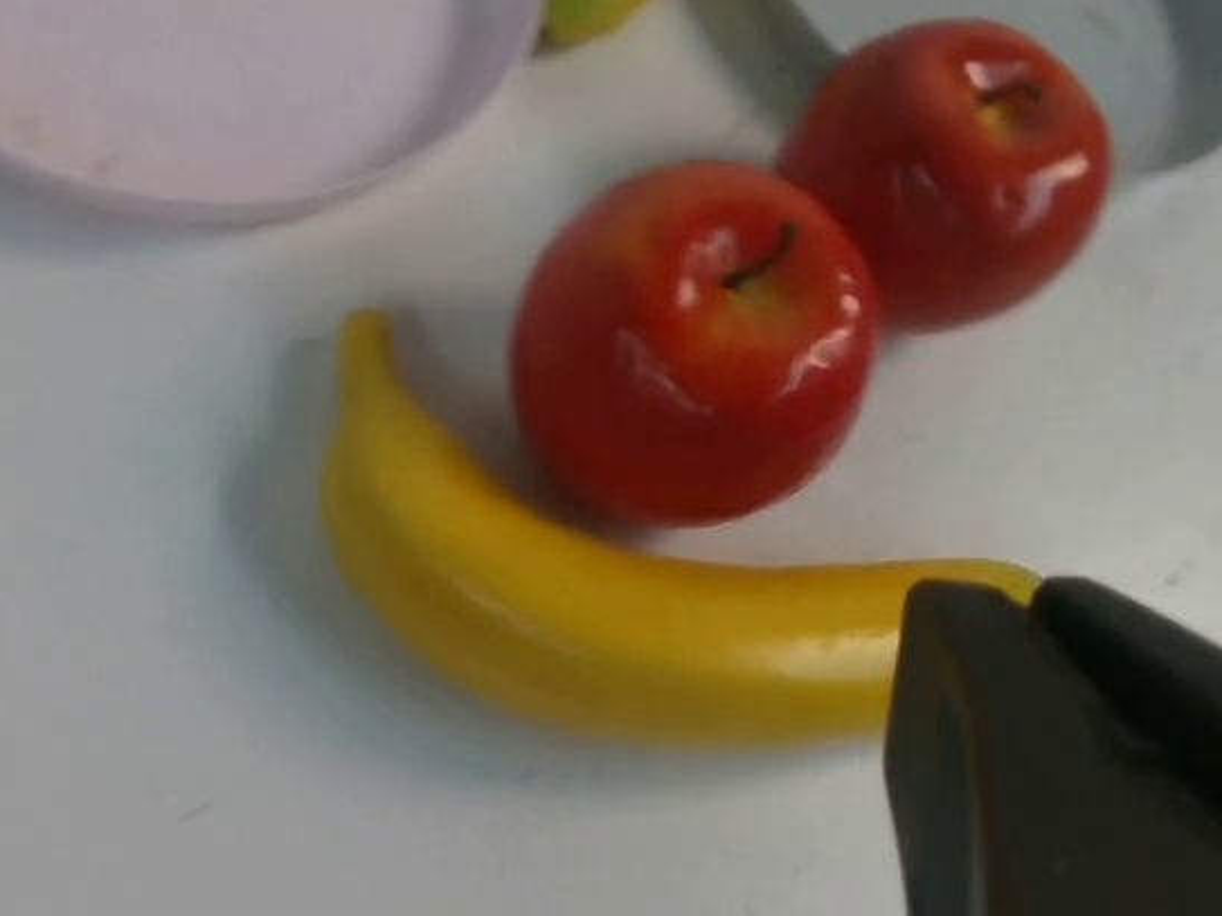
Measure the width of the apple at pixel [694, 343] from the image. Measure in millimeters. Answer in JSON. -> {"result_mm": 74}
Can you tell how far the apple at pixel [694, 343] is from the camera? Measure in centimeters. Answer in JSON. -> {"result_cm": 27.0}
